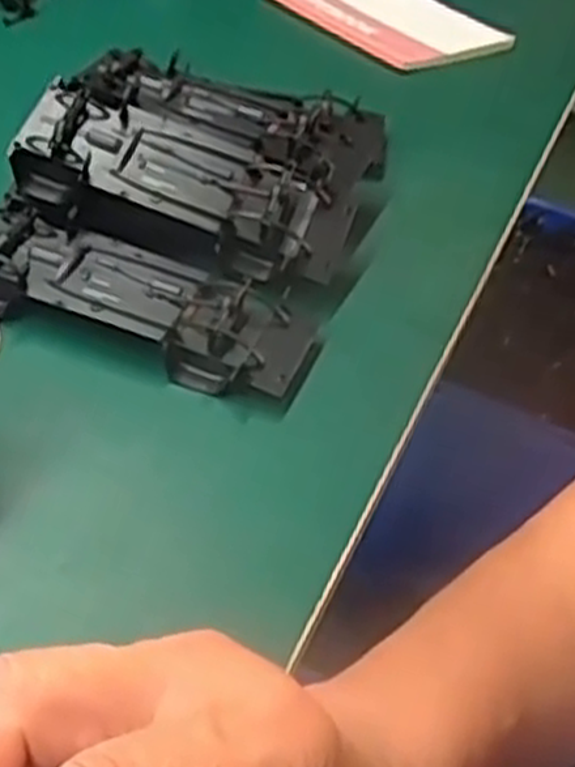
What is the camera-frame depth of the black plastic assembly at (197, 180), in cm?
57.6
